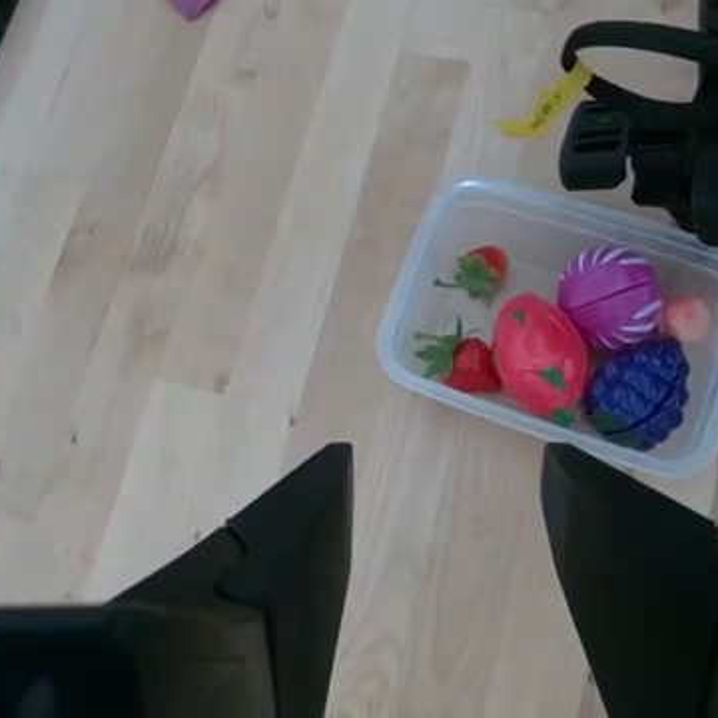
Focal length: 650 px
Check whether the end effector's approach axis comes within 3 centimetres of the tupperware at (419, 328). True or false? -> false
How far back from the lens is the tupperware at (419, 328)? -> roughly 38.4 centimetres
